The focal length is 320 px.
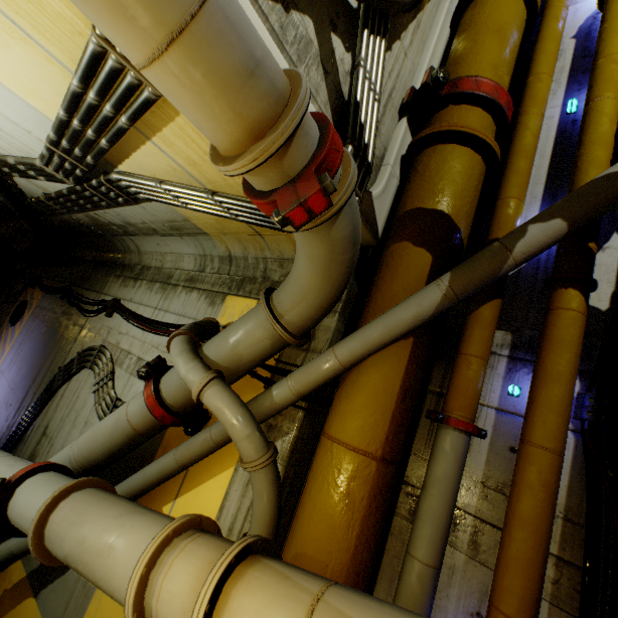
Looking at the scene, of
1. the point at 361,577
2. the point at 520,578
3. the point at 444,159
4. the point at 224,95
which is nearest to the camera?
the point at 224,95

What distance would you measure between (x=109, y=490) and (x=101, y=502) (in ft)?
1.78

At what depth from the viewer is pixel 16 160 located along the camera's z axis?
4185 mm

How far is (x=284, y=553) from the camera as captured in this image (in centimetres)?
252

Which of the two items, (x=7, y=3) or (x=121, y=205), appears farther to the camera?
(x=121, y=205)

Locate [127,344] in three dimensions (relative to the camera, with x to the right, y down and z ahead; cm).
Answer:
(-309, 61, 552)

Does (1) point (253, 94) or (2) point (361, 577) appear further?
(2) point (361, 577)

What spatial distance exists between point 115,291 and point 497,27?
7320mm

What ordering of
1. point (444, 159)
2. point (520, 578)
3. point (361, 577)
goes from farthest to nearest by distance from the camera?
point (444, 159)
point (361, 577)
point (520, 578)

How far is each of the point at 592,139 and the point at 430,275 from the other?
5.75 ft

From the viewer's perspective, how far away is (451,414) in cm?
245

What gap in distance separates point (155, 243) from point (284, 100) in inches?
203

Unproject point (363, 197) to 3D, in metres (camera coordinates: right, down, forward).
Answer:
(0.53, -1.07, 3.09)

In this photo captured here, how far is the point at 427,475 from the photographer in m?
2.40

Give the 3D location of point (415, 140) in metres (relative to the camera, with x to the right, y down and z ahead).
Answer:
(1.10, -1.74, 3.31)

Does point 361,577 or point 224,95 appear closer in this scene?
point 224,95

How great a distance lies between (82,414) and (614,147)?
25.5ft

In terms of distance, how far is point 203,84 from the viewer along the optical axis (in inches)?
52.6

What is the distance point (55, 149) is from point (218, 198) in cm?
181

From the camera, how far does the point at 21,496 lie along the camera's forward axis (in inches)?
118

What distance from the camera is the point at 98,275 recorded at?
7553 millimetres

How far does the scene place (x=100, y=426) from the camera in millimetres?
3629

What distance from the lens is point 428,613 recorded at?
2.13m
